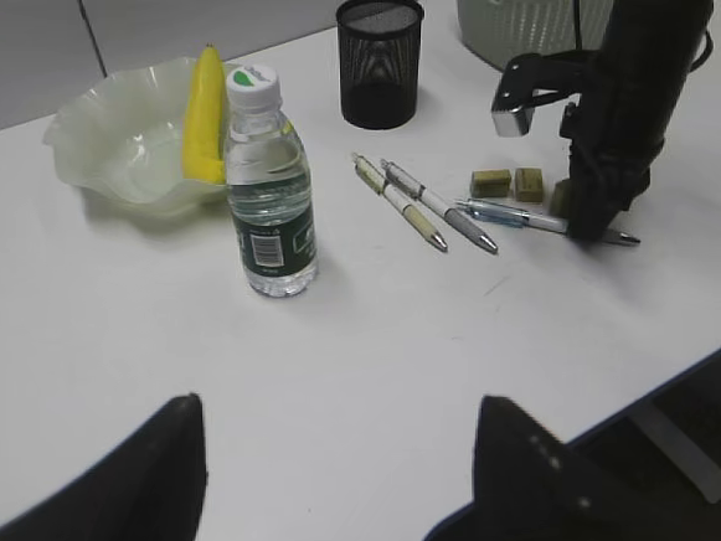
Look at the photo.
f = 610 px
**Am I, at my fingertips, closer than 71 cm to the bottle at pixel column 267, row 170? Answer yes or no.**
yes

**How far away does the yellow banana at pixel column 201, row 154 sit from the point where this was shot (centimetres)? Roughly is fine.**
53 cm

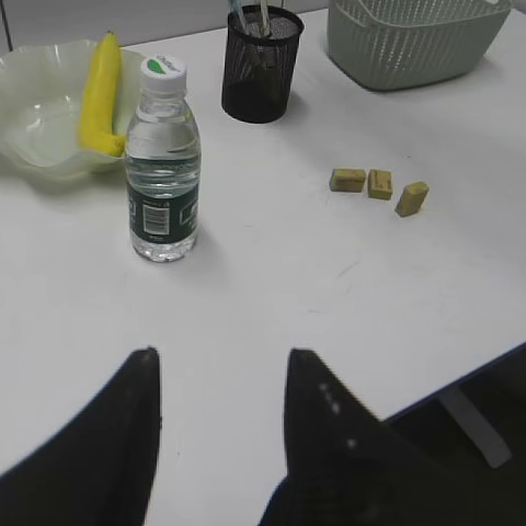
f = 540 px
**Am I, at my fingertips, closer than 10 cm to the bottle at pixel column 162, row 145? Answer yes or no.**
no

**How far away does the banana at pixel column 94, row 130 sit from the point where this was shot (centimetres)? Roughly is fine.**
53 cm

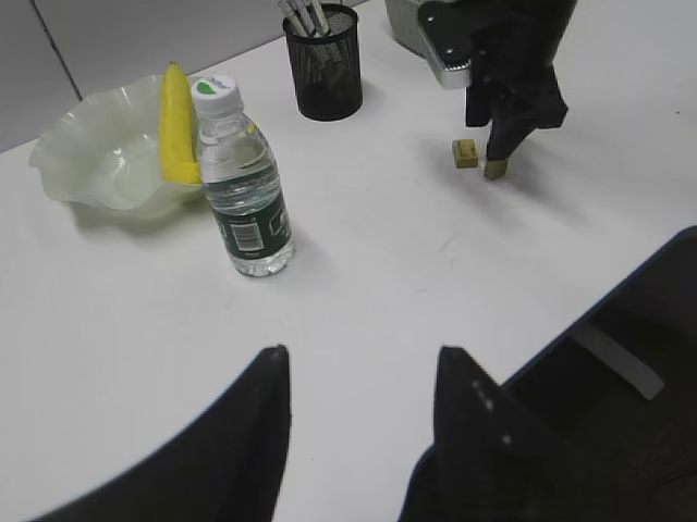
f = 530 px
**Am I, at my fingertips, closer than 100 cm to the banana at pixel column 180, row 168? Answer yes or no.**
yes

**How far away does the bottle at pixel column 241, row 179 sit from the point where this was shot (centimetres)? Roughly is fine.**
39 cm

